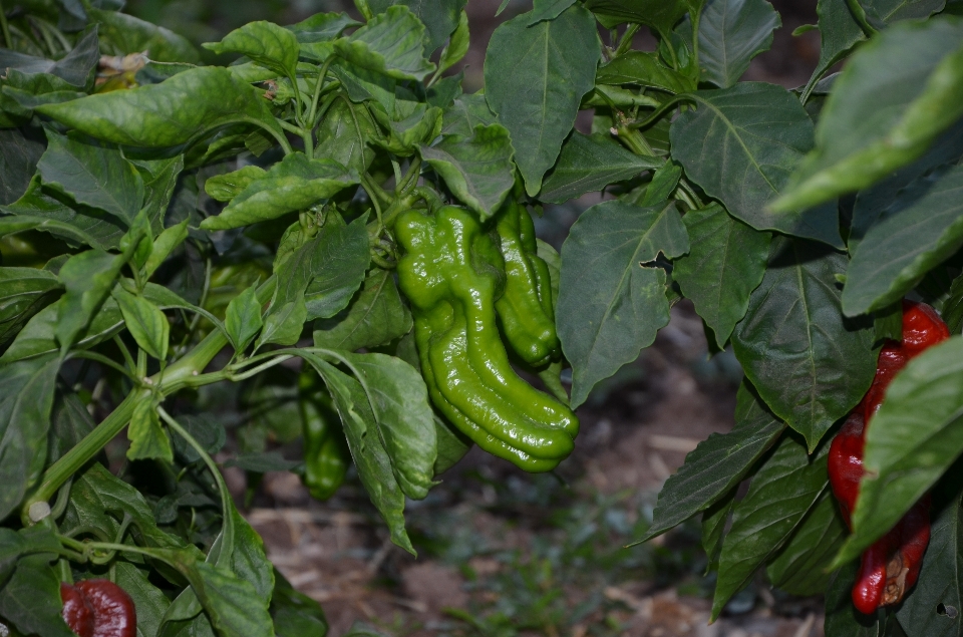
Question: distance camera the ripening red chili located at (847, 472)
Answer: 24.4 inches.

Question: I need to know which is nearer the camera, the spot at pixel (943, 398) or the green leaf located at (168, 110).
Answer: The spot at pixel (943, 398).

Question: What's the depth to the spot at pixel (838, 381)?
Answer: 23.5 inches.

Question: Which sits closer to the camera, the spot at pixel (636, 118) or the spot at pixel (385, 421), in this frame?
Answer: The spot at pixel (385, 421).

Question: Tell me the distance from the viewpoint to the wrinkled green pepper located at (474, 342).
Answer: 23.9 inches.

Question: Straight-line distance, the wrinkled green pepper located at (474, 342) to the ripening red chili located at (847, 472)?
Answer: 6.7 inches.

